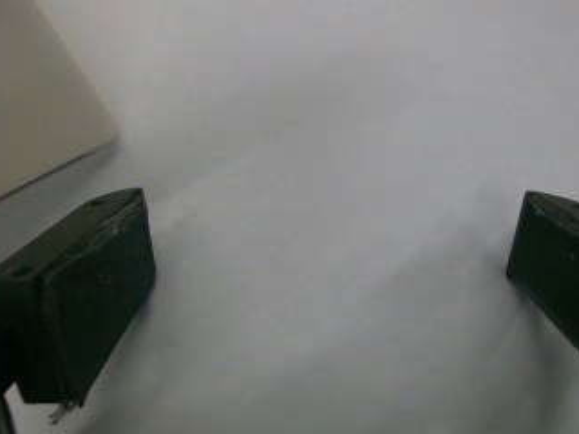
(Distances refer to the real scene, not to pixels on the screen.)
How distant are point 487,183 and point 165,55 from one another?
4.30 inches

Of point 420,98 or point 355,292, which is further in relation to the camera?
point 420,98

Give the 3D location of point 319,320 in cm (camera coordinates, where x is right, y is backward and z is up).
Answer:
(0.7, -9.7, -2.6)

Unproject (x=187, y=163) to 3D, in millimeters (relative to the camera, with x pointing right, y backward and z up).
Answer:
(-29, -114, 15)

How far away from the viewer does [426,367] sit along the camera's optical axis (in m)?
0.092

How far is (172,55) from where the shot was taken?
0.131 meters

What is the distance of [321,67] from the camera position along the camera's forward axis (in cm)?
12.8

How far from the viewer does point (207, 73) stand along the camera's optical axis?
12.8 centimetres

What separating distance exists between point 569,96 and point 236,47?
11.1 cm

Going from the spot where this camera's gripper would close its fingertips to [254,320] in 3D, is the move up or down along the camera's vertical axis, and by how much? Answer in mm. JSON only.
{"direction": "down", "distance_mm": 24}

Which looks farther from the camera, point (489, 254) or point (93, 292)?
point (489, 254)

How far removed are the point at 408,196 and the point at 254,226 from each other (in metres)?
0.044

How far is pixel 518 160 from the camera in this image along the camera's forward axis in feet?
0.376

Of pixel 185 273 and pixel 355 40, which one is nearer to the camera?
pixel 185 273

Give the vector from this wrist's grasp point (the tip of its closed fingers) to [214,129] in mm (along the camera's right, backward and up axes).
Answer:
(-37, -8, 28)

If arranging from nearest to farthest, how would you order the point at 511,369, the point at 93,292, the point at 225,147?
the point at 93,292, the point at 511,369, the point at 225,147

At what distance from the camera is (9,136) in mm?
94

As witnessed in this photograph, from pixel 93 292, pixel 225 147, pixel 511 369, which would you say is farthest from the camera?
pixel 225 147

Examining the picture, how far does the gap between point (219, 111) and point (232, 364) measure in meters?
0.073

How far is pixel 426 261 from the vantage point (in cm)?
10.2

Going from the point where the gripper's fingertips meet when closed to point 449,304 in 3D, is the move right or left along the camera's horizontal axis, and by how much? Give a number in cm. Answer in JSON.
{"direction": "right", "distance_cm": 2.6}

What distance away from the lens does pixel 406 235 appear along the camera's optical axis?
0.345ft

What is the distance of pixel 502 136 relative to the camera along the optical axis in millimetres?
118

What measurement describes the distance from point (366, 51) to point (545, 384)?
0.361 ft

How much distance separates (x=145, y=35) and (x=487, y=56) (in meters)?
0.117

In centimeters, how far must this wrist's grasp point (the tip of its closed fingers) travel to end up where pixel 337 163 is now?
1.8

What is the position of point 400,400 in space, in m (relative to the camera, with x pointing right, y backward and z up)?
(0.026, -0.089, -0.043)
